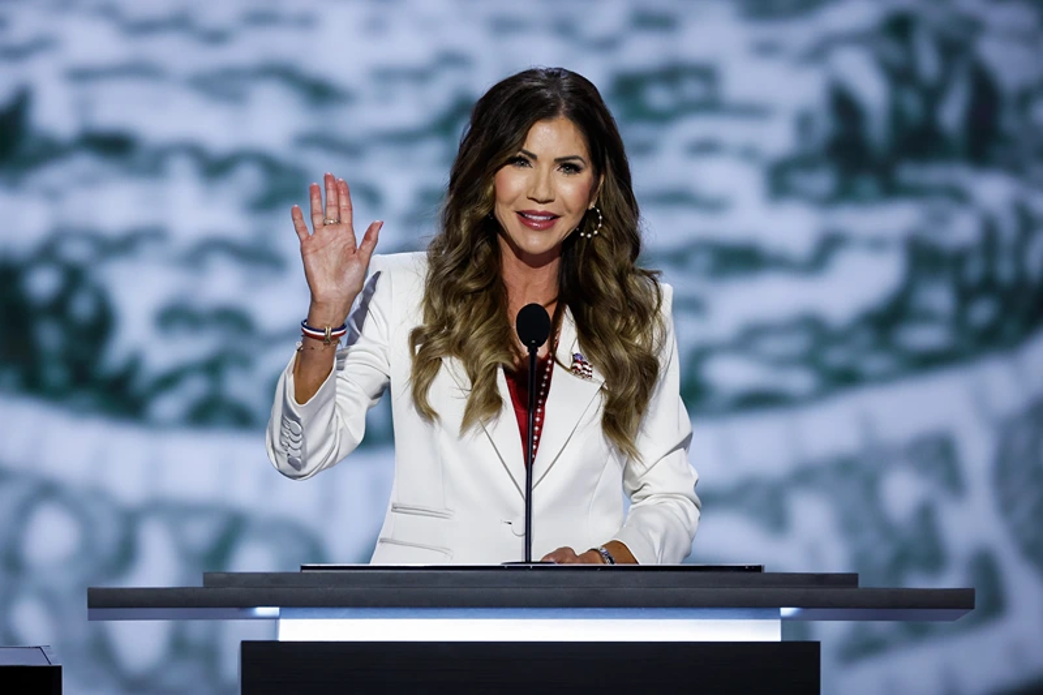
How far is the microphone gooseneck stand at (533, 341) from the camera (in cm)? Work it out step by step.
Opposite edges: (531, 303), (531, 560)
Actual size ≈ 29.5 cm
Apparent size = 560 - 303 = 257 px
Focal length ≈ 9950 px
Distance from the camera = focal length · actual size / apparent size = 9950 · 29.5 / 257 = 1142.1 cm
